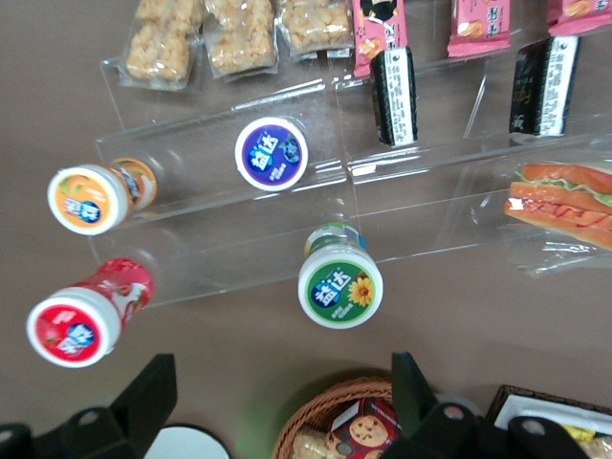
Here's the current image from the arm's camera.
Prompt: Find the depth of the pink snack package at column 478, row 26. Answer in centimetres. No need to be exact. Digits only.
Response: 34

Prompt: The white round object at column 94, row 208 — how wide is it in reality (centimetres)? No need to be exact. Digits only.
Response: 6

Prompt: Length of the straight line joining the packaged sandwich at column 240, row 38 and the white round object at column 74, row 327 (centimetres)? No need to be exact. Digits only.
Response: 30

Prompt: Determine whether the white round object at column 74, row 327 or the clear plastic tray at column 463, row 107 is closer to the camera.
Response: white round object

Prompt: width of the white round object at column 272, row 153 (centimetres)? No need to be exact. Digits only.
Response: 6

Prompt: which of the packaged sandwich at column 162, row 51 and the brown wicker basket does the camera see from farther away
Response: brown wicker basket

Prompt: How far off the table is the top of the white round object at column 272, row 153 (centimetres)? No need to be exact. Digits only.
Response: 17

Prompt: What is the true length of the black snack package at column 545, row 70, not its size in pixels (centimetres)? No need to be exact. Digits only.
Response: 7

